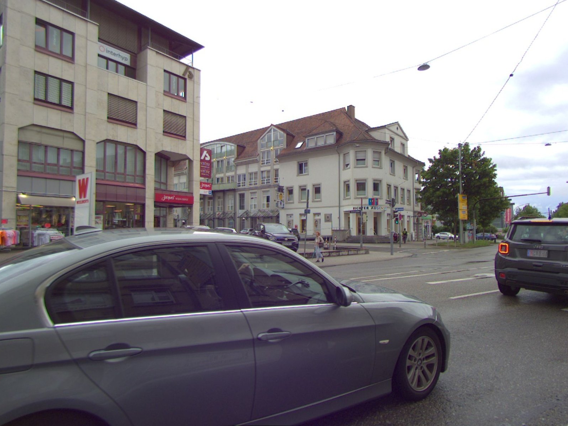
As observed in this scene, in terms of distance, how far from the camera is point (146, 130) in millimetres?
25025

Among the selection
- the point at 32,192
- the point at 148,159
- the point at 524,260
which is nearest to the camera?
the point at 524,260

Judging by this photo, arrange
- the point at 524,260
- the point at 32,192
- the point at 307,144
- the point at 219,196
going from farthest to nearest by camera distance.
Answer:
the point at 219,196 → the point at 307,144 → the point at 32,192 → the point at 524,260

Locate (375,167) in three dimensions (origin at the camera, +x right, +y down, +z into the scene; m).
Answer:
(10.35, -5.05, 40.68)

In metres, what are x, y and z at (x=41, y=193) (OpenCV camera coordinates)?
(-14.04, -1.09, 19.50)

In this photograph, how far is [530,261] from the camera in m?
7.02

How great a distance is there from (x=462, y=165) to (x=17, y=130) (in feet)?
134

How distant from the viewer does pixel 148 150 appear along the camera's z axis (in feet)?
82.4

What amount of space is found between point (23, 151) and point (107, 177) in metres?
4.85

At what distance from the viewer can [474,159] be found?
124 ft

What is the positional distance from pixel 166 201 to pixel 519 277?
86.4 feet

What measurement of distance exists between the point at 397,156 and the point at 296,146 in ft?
44.7

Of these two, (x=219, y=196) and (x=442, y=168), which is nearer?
(x=442, y=168)

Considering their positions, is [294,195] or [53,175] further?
[294,195]

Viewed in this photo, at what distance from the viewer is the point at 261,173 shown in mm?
52056

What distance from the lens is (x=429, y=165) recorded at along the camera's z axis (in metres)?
39.5

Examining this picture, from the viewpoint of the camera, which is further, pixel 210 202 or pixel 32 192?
pixel 210 202

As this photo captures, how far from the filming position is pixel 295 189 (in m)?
46.4

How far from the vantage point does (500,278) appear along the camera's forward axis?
748 cm

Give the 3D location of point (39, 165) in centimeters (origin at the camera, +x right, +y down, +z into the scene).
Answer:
(-1444, -270, 1987)

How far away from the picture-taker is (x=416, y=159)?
52897 millimetres

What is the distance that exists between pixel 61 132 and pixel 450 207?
38.7 meters

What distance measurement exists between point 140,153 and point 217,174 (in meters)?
33.1
